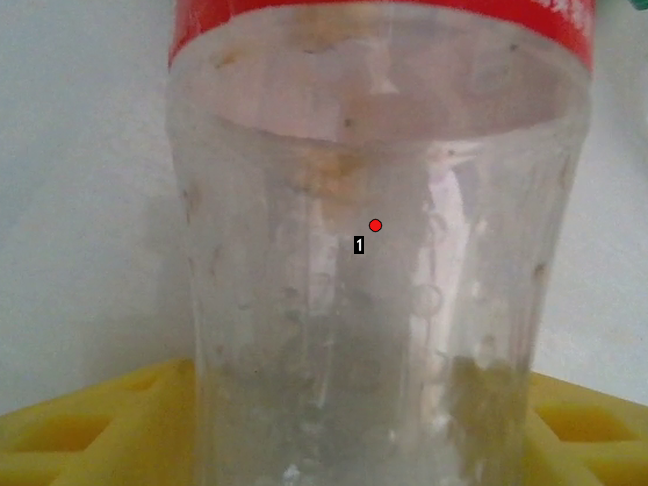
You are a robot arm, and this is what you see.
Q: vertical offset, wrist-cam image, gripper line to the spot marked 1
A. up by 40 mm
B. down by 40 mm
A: A
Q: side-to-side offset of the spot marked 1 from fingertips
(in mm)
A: right by 7 mm
